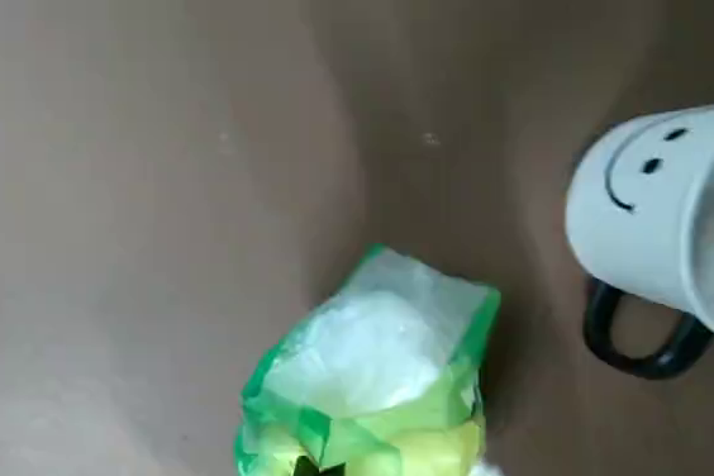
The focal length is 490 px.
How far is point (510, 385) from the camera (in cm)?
27.3
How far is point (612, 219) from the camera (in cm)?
20.9
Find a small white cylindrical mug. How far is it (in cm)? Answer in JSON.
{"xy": [660, 205], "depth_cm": 18.4}
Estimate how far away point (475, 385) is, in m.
0.167
